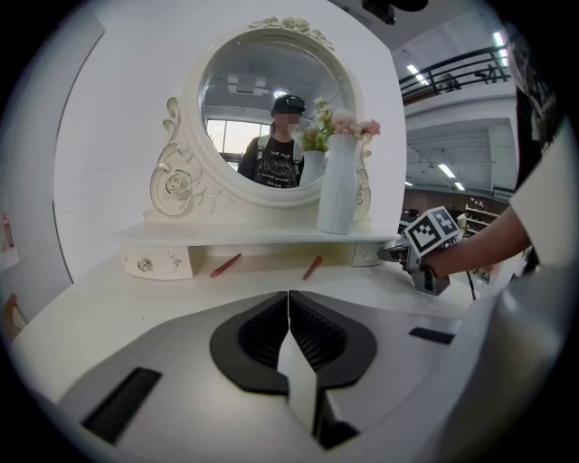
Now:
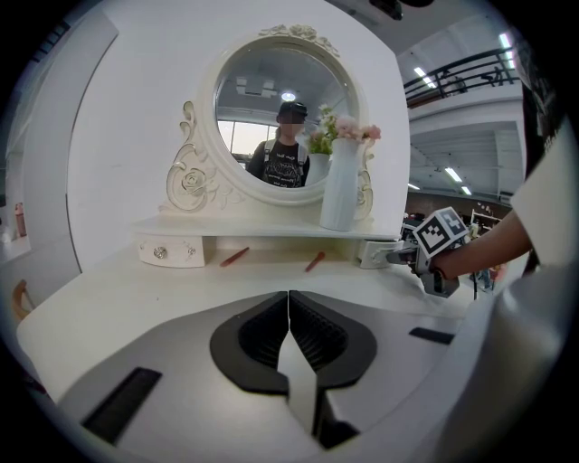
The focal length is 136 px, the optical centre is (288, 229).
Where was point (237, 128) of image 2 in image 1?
[229, 127]
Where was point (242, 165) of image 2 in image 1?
[233, 164]
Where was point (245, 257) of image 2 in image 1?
[237, 265]
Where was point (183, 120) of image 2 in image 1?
[166, 118]
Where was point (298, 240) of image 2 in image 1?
[293, 244]
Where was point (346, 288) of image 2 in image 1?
[347, 297]
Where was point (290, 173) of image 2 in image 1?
[285, 172]
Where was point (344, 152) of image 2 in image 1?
[341, 149]
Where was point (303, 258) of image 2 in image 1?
[300, 263]
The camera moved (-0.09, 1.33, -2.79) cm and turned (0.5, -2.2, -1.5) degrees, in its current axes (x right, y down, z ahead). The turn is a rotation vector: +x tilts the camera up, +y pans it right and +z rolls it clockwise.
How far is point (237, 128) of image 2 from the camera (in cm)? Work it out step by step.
In image 1: (229, 127)
Lens distortion: too large to triangulate
Depth by eye ≈ 32.5 cm
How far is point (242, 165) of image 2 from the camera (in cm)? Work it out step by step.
In image 1: (233, 164)
Lens distortion: too large to triangulate
Depth by eye ≈ 34.2 cm
